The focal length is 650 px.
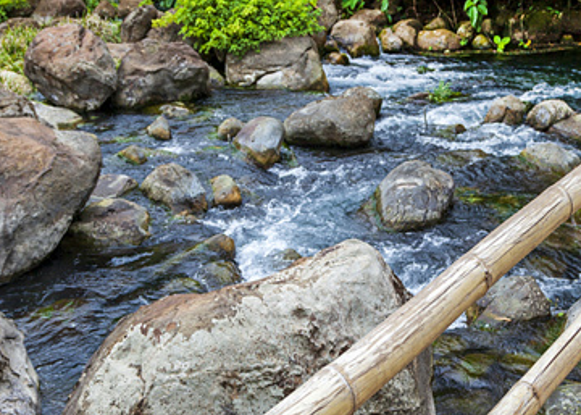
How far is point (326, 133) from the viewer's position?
7566 mm

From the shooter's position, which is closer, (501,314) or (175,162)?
(501,314)

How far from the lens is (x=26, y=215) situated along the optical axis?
526 centimetres

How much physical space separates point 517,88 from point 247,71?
411 cm

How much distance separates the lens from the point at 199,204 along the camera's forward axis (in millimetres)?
6294

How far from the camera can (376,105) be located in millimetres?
8488

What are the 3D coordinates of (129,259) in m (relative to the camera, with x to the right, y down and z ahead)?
(-1.31, 0.43, 5.55)

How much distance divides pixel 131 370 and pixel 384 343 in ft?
5.79

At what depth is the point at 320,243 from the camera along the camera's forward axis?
5680 mm

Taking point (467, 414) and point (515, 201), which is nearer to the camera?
point (467, 414)

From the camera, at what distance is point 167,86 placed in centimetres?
937

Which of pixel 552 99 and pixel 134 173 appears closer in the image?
pixel 134 173

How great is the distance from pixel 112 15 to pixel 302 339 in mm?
13170

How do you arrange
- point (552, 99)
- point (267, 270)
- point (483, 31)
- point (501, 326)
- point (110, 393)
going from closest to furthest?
point (110, 393), point (501, 326), point (267, 270), point (552, 99), point (483, 31)

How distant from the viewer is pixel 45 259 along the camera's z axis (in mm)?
5482

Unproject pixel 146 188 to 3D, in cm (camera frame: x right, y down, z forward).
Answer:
(-139, -18, 660)

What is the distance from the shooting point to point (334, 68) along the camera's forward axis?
440 inches

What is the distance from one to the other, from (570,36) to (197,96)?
7.36 metres

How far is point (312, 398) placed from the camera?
1.23 metres

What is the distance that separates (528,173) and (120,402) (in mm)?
5186

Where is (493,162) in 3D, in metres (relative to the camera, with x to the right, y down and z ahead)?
(2.23, -0.50, 7.00)

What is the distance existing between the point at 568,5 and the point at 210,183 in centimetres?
932

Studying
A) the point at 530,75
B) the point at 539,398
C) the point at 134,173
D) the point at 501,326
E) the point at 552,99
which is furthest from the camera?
the point at 530,75
